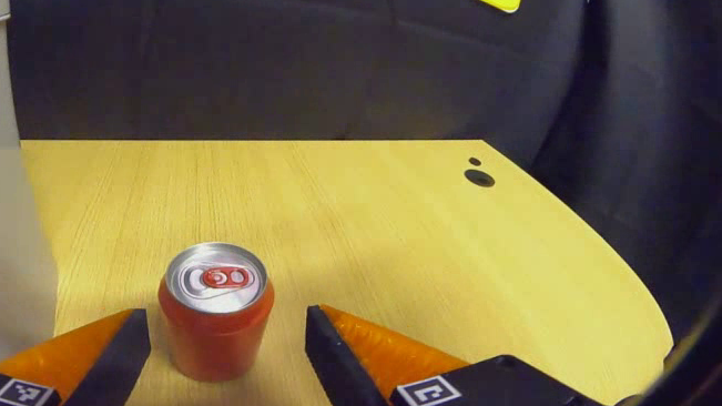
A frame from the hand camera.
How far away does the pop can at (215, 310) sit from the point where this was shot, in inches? Somewhere near 6in.
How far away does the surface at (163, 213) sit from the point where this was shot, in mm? Looks like 339mm.
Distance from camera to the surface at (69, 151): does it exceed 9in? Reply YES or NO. YES
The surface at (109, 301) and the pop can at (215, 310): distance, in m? Straight line: 0.16m.
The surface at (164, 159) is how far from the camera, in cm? Estimated at 42cm.
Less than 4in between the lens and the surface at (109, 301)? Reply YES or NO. NO
